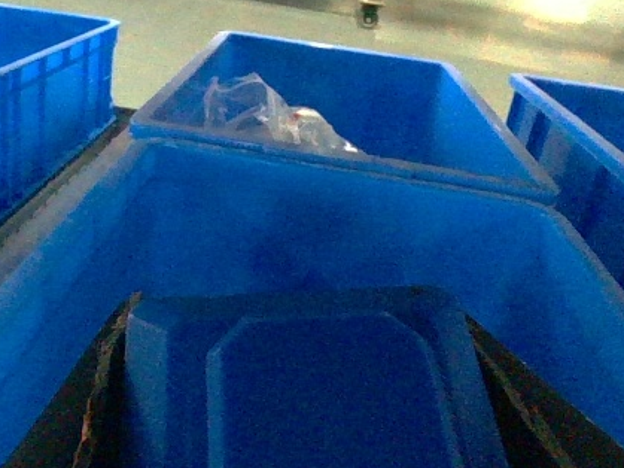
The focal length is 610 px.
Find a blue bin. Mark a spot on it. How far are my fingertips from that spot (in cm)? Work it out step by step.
Where the fingertips would meet: pixel (281, 324), depth ~ 10.0 cm
Blue bin: pixel (417, 121), depth ~ 88.4 cm
Ahead = object depth - fingertip depth = 88.4 - 10.0 = 78.4 cm
Right of the fingertips ~ 26.7 cm
Down from the fingertips ~ -12.1 cm
Total distance = sqrt(ahead**2 + right**2 + down**2) = sqrt(78.4**2 + 26.7**2 + (-12.1)**2) = 83.7 cm
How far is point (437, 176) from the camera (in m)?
0.463
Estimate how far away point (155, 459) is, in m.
0.068
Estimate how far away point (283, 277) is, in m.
0.500
